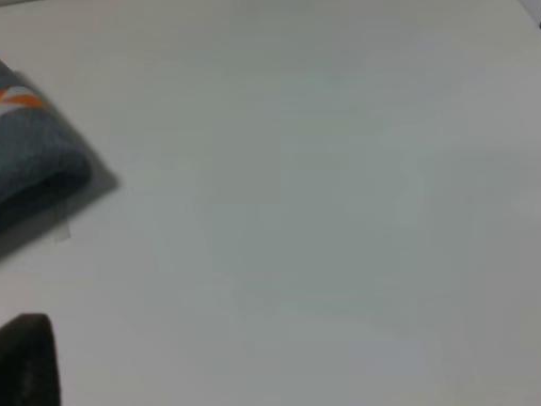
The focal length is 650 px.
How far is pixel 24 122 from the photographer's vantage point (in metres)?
0.482

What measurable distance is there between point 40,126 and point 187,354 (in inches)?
8.11

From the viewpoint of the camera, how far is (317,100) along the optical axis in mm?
536

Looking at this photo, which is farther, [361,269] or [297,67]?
[297,67]

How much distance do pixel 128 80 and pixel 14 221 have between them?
0.526 feet

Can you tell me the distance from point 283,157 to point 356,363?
173 mm

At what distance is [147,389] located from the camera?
1.290 ft

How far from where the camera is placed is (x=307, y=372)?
0.394m

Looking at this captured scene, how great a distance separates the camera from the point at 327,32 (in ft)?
1.936

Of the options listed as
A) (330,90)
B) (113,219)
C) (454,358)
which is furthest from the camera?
(330,90)

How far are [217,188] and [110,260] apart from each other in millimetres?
92

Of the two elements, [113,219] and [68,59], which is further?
[68,59]

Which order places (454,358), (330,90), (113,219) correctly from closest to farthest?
(454,358) < (113,219) < (330,90)

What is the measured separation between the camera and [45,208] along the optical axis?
18.82 inches

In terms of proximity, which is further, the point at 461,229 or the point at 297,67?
the point at 297,67

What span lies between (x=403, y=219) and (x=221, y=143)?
0.508ft

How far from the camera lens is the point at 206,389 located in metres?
0.391

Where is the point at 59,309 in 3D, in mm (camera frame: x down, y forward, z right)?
(69, 428, -137)

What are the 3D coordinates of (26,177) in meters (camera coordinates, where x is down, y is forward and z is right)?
(-0.017, 0.454, -0.168)

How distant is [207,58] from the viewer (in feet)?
1.889

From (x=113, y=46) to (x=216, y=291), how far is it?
277 mm

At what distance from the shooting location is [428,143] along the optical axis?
1.646ft

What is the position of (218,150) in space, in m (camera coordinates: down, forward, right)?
(-0.041, 0.508, -0.041)
